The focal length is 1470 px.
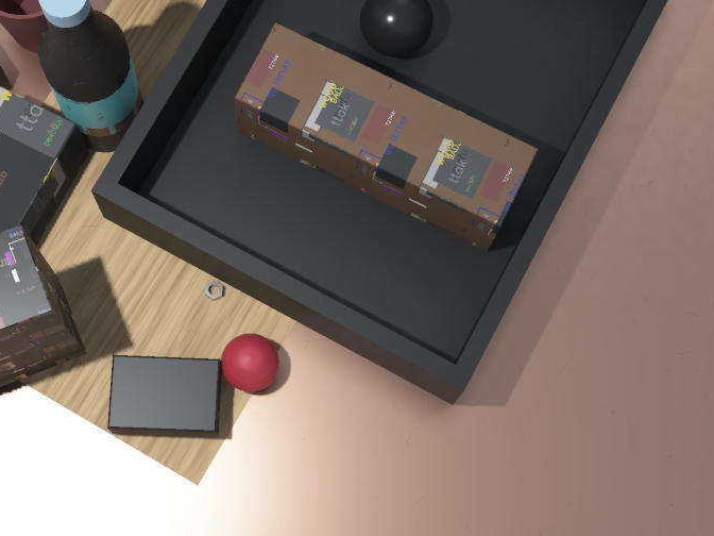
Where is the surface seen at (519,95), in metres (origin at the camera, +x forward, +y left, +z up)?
(1.154, -0.127, 0.136)

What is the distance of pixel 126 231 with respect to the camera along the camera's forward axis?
1.118m

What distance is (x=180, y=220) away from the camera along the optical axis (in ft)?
3.428

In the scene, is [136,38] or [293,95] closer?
[293,95]

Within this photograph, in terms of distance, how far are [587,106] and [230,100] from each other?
0.919ft

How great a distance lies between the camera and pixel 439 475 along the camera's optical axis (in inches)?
42.84

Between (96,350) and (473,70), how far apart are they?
36.4 centimetres

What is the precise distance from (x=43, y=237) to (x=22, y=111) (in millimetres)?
104

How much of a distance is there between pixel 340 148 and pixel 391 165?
3.9cm

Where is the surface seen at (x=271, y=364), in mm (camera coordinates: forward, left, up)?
(1065, 62, -70)

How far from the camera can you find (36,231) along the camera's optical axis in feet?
3.589

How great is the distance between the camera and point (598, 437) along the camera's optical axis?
1.100 m

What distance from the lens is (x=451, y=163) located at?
1057 mm

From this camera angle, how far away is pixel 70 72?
981 mm

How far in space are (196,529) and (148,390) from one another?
0.354 ft

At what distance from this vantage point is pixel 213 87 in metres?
1.144

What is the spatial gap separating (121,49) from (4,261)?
168 mm

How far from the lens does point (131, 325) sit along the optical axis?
110.2 cm

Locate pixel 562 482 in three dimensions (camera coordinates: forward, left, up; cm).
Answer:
(109.1, -15.3, -15.9)
